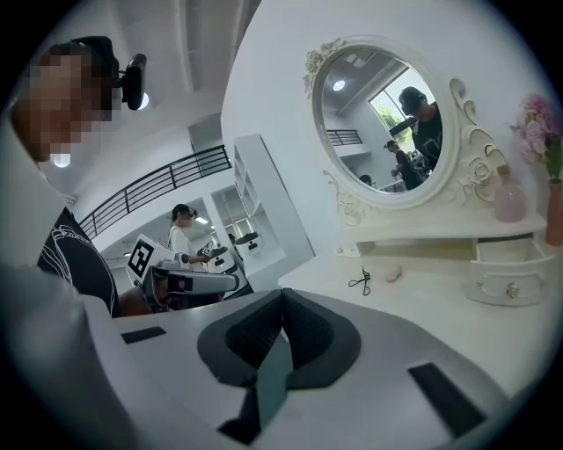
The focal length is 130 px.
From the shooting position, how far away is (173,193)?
2.581m

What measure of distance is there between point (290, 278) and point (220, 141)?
404.0cm

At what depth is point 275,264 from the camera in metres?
1.070

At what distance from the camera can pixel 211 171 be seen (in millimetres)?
2970

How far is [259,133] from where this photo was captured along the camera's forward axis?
1117 millimetres

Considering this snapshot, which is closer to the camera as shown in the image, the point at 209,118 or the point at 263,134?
the point at 263,134

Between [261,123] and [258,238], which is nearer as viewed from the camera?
[261,123]

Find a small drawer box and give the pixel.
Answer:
(505,274)

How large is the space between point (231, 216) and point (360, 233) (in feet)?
10.343

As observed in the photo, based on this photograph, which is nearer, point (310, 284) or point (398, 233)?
point (398, 233)

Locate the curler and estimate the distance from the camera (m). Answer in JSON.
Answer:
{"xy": [365, 279], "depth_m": 0.356}

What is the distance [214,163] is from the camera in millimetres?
3001

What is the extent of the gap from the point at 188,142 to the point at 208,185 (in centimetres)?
152.4

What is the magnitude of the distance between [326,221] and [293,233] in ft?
1.215

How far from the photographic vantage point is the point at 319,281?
485 mm

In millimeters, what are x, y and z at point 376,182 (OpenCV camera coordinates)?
(381, -172, 455)

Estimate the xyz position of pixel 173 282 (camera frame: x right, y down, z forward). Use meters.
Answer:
(-0.162, 0.086, 0.159)

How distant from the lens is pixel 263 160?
3.708ft

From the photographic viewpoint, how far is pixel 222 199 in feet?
10.470
